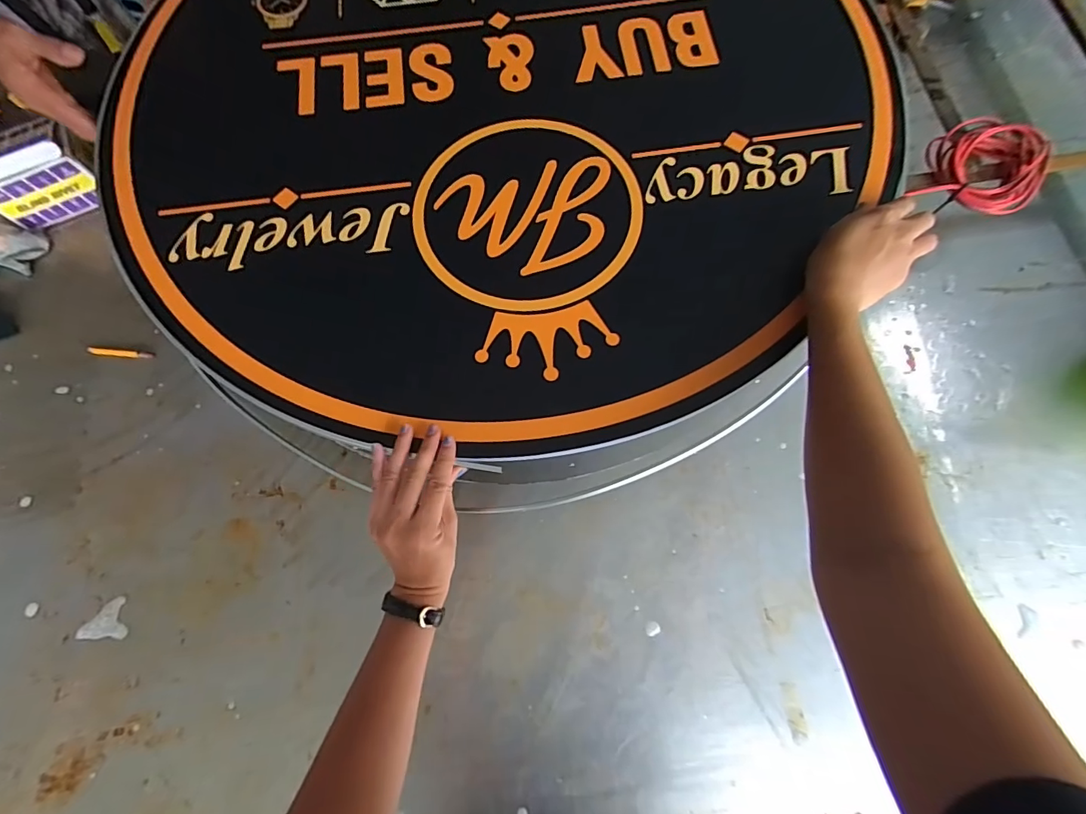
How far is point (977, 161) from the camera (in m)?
0.56
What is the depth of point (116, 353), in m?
0.61
